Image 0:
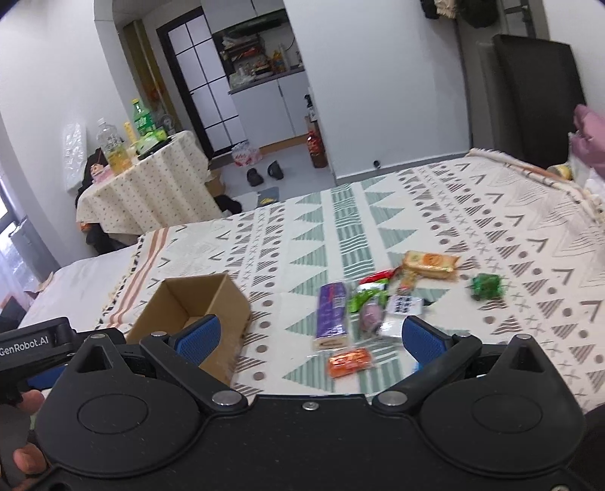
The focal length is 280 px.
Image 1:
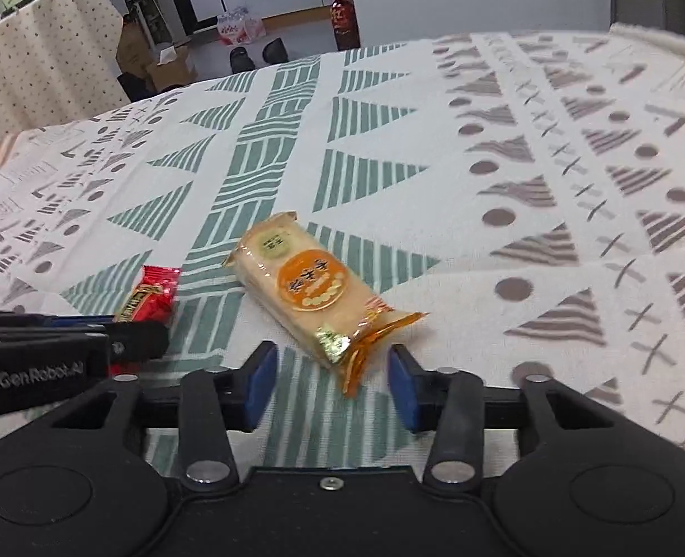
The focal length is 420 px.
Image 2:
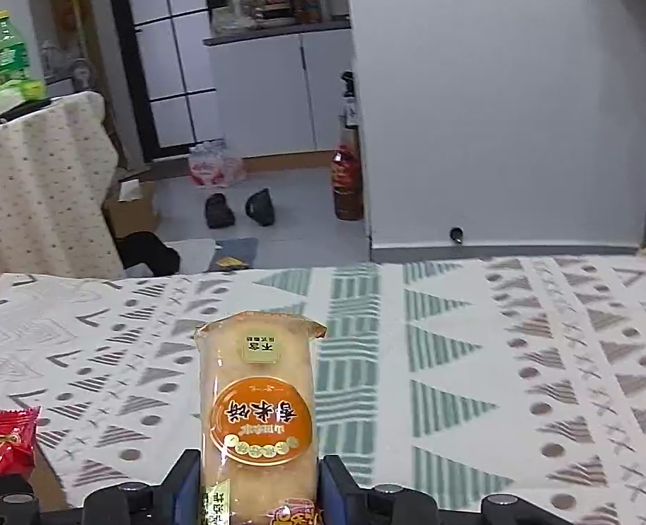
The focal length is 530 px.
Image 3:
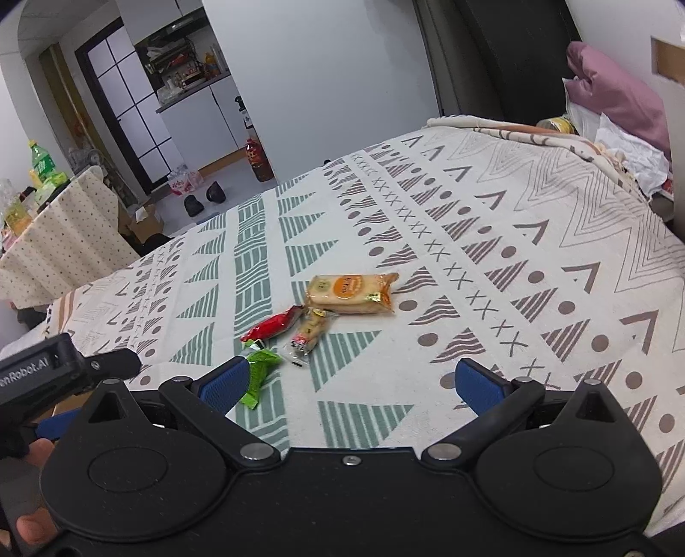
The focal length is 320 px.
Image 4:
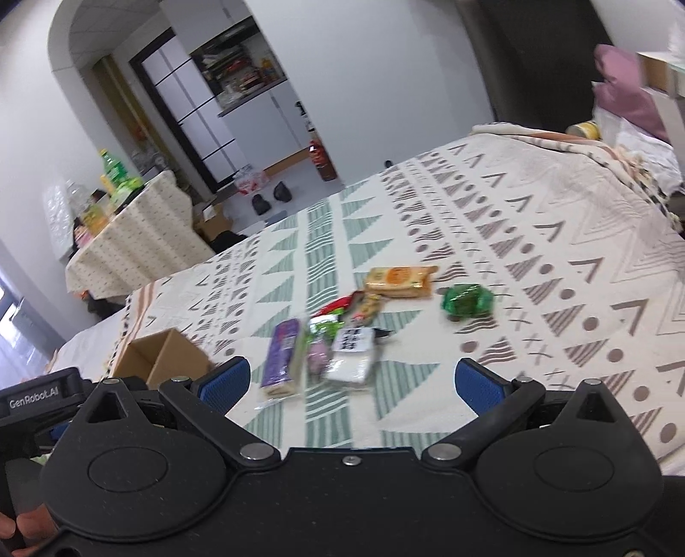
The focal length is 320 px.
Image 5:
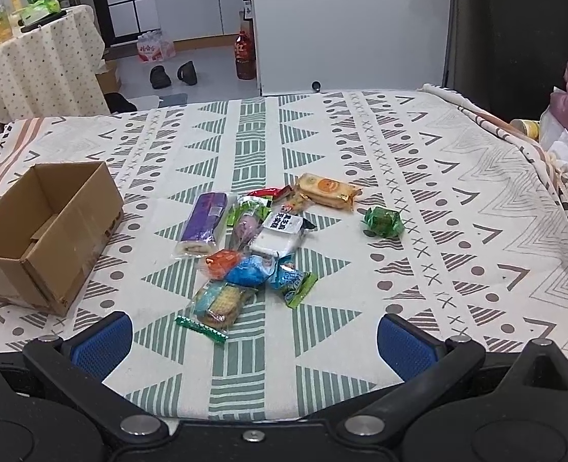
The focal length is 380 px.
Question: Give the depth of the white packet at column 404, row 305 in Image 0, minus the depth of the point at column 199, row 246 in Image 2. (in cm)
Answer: -161.4 centimeters

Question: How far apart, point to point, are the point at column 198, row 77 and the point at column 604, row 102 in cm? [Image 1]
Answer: around 214.0 centimeters

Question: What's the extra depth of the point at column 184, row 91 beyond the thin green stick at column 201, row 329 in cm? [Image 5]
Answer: around 164.6 centimeters

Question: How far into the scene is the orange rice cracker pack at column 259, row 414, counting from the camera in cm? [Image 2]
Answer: around 13.5 centimeters

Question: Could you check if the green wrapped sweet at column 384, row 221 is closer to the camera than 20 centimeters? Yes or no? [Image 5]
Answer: no

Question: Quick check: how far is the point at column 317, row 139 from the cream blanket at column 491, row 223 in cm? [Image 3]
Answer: around 133.0 centimeters

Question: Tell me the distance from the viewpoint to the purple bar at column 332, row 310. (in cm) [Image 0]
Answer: around 39.3 centimeters

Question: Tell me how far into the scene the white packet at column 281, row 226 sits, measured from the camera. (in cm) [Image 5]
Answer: around 46.6 centimeters

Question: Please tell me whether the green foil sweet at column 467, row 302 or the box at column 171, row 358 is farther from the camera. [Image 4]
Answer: the box

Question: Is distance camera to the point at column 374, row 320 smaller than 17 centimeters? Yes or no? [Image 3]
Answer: no

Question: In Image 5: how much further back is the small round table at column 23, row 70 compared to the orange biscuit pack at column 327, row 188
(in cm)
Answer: around 29.4 centimeters

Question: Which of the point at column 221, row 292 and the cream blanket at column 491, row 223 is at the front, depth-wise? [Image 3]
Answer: the cream blanket at column 491, row 223

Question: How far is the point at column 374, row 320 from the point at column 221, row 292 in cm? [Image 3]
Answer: around 24.1 centimeters

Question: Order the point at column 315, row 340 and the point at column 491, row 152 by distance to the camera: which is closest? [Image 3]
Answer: the point at column 315, row 340

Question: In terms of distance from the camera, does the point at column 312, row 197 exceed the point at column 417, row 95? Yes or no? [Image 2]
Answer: yes

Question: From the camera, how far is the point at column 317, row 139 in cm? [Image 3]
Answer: around 146.2 centimeters

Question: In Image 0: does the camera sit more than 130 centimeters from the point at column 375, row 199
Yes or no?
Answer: no

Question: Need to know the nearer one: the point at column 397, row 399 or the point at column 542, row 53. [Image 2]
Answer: the point at column 397, row 399

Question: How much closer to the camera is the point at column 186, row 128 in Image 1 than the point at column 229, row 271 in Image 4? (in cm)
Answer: 31.2 centimeters

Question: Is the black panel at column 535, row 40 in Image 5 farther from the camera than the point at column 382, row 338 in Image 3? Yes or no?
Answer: yes

